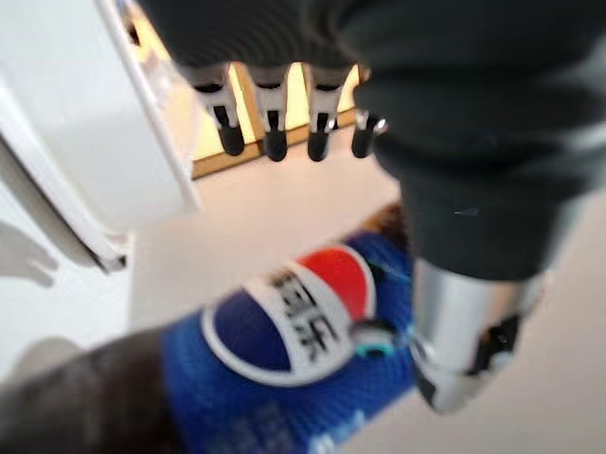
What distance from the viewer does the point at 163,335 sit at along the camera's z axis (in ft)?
0.337

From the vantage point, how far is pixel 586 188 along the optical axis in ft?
0.168

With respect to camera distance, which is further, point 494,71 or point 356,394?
point 356,394

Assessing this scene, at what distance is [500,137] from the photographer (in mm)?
49

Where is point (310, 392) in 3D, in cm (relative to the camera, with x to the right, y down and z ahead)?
(0.0, 4.6, 9.1)

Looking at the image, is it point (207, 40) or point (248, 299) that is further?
point (248, 299)

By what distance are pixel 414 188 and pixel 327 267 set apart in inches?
2.14

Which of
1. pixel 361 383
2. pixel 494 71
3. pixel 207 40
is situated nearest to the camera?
pixel 494 71

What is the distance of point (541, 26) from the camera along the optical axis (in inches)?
1.58

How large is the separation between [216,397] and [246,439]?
1.4 cm

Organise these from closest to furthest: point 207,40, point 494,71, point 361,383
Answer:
point 494,71 → point 207,40 → point 361,383

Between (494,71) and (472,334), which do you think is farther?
(472,334)

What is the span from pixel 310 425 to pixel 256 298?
4.2 centimetres

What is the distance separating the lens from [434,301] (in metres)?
0.076

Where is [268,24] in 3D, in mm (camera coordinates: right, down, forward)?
(-8, -46, 63)

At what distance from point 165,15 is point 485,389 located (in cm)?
34.5

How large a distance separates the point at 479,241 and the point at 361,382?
0.060 meters

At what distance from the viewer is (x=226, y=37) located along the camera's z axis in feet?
0.224

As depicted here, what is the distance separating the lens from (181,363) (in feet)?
0.308

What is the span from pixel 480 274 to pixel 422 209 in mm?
20

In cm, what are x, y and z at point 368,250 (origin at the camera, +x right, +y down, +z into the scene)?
(2.3, 0.3, 11.3)

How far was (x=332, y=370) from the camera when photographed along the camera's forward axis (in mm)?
94

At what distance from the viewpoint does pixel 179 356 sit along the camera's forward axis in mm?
96
